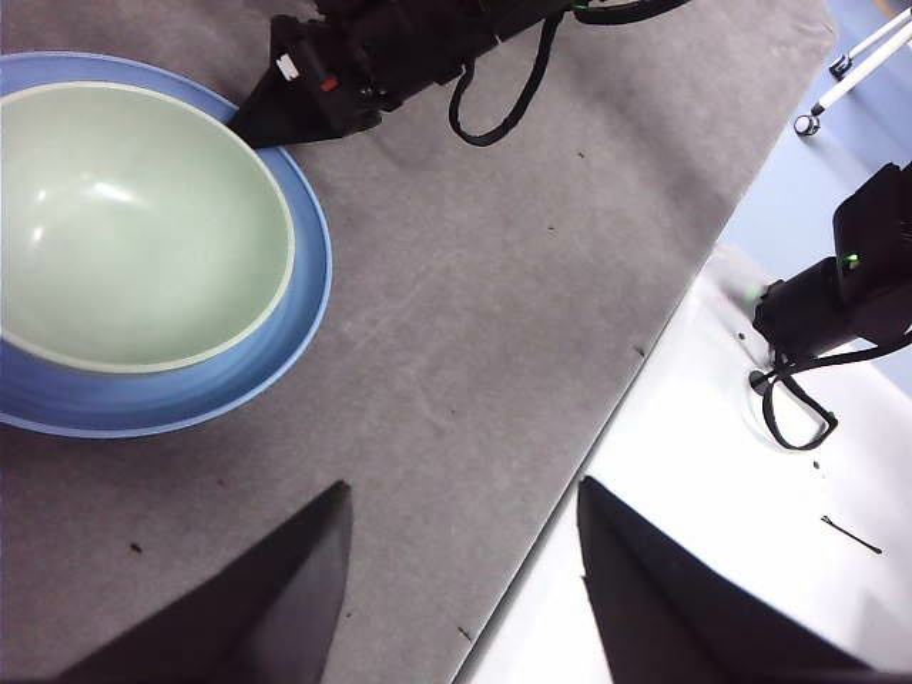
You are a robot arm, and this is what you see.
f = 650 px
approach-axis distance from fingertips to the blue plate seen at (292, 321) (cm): 19.1
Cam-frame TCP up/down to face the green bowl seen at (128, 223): up
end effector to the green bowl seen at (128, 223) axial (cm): 20.2
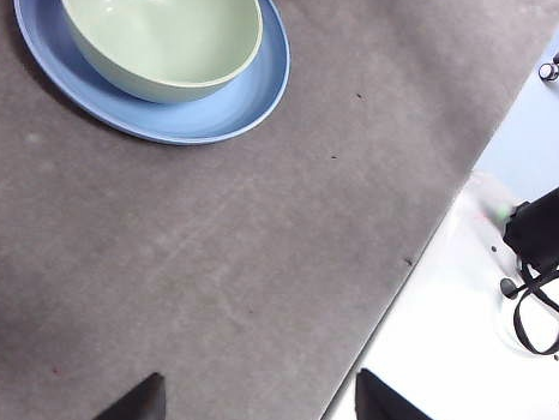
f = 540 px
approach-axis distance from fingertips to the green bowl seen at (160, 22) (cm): 36.2
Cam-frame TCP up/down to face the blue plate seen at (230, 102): up
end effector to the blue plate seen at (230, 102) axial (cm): 33.6
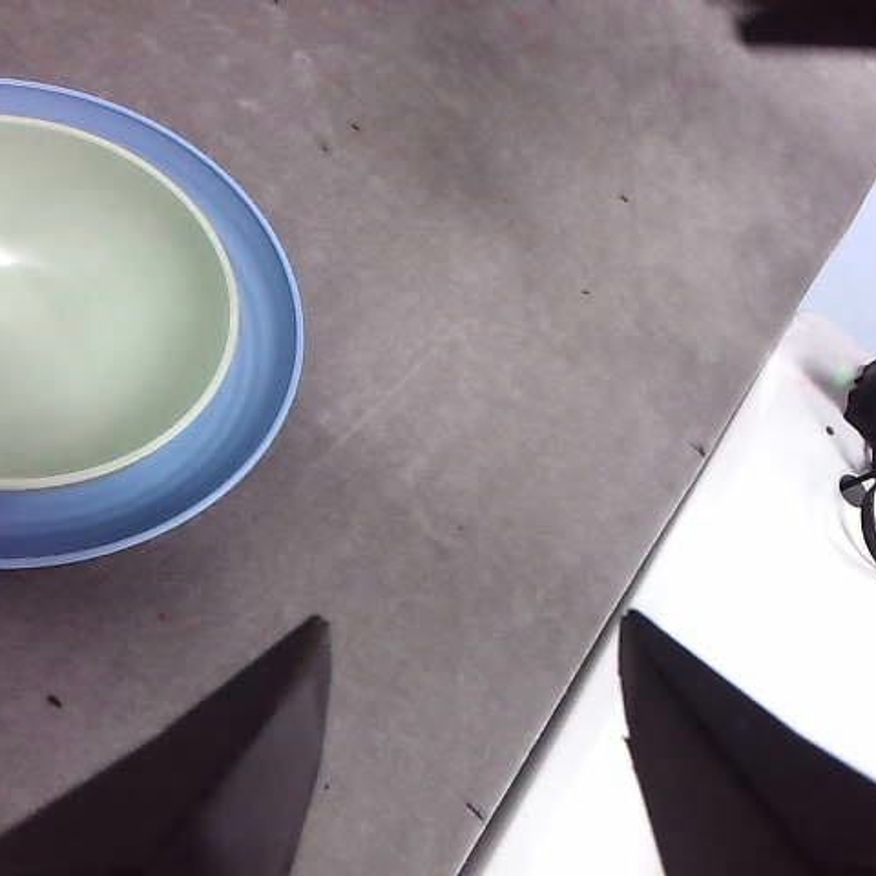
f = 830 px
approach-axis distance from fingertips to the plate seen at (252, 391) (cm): 19.4
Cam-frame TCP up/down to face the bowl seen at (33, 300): up
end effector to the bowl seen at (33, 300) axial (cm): 20.7
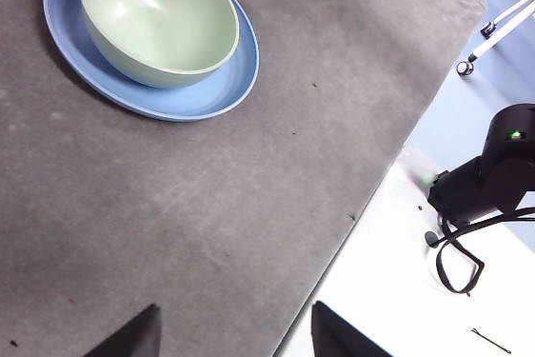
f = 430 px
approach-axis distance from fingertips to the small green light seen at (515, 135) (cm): 28.9
